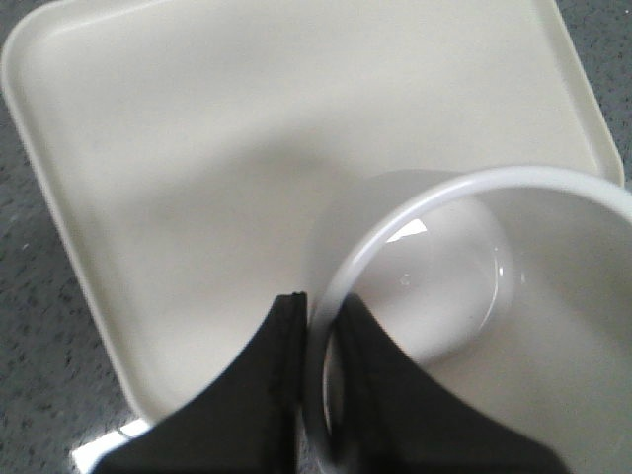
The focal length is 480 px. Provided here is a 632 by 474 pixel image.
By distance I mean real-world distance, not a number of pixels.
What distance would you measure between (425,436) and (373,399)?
12 millimetres

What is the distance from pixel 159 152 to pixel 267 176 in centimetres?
5.6

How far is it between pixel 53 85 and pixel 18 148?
3.5 cm

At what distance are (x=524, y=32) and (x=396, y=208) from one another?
0.840 ft

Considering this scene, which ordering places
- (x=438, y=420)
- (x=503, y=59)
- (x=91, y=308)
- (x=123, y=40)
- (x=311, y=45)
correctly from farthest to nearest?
(x=503, y=59) → (x=311, y=45) → (x=123, y=40) → (x=91, y=308) → (x=438, y=420)

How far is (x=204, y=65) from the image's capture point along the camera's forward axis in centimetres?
25.7

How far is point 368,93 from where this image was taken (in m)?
0.276

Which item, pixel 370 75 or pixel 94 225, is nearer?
pixel 94 225

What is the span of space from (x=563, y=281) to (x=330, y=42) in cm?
18.0

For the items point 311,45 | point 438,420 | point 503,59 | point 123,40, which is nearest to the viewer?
point 438,420

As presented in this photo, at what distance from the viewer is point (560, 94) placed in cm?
30.3

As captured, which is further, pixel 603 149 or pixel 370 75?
pixel 603 149

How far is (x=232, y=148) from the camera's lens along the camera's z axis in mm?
256

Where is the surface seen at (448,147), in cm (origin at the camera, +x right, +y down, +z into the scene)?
(7.7, -3.9, 28.4)

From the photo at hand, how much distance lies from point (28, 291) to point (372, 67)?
0.212 metres

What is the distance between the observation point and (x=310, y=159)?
0.870ft

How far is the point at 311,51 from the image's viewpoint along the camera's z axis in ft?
0.888

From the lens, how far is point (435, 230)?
0.181 m

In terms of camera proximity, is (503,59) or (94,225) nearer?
(94,225)

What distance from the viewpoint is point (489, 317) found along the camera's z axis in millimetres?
184

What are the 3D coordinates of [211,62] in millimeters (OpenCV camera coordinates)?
(-56, -81, 258)

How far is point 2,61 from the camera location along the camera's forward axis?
8.85 inches

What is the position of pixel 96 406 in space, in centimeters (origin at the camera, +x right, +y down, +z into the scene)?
(-10.5, 9.1, 23.2)
